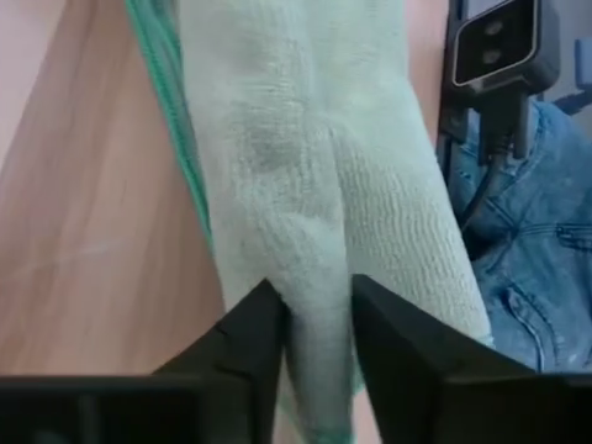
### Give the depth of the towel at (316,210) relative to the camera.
Roughly 10.5cm.

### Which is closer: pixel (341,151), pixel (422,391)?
That's pixel (422,391).

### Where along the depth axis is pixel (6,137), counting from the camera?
Somewhere near 11.5cm.

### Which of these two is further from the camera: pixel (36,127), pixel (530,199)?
Pixel (530,199) lies farther out.

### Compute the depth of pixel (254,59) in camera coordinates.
The depth is 11.6cm.

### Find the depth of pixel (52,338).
Its depth is about 11.5cm.

